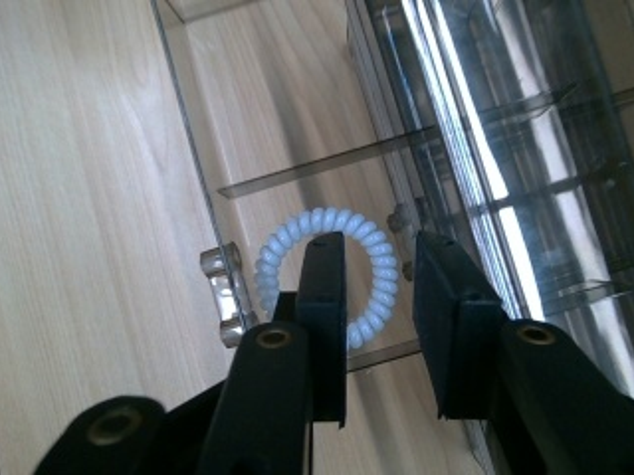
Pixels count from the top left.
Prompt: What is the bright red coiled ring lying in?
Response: The coiled ring is pale blue, not red; it's in a clear drawer

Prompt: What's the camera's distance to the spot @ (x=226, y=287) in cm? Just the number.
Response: 15.5

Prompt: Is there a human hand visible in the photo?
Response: No

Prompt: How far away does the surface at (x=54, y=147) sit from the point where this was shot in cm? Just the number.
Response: 24.4

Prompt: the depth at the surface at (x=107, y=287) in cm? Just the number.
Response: 23.9

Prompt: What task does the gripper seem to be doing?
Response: Picking up or placing a coiled hair tie in a drawer

